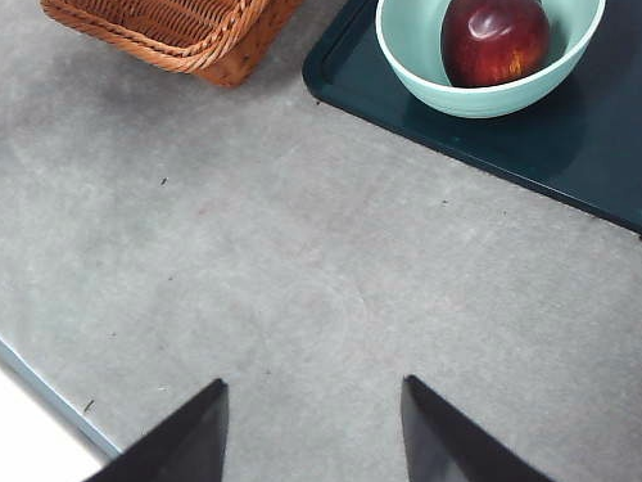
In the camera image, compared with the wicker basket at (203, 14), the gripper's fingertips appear lower.
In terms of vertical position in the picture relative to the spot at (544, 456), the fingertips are further up.
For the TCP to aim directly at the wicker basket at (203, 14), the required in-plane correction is 84mm left and 85mm up.
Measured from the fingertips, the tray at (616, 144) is 276mm away.
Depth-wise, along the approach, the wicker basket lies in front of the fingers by 385mm.
